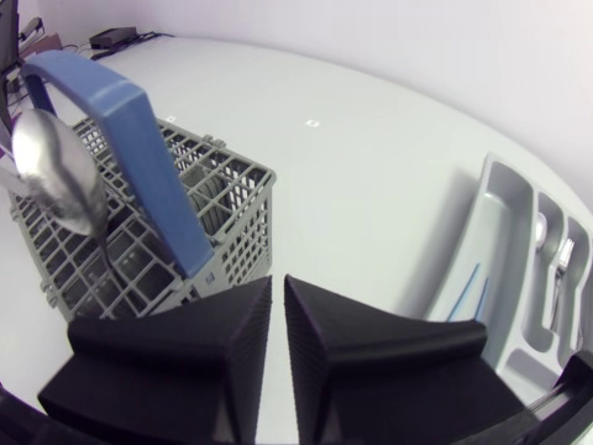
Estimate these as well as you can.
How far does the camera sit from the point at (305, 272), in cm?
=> 26.4 cm.
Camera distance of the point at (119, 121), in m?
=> 0.068 m.
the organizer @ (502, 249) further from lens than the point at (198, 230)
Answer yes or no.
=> Yes.
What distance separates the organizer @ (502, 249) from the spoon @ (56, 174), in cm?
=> 40.7 cm.
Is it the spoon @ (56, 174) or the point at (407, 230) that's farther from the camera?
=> The point at (407, 230).
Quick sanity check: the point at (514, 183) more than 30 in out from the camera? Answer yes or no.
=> No.
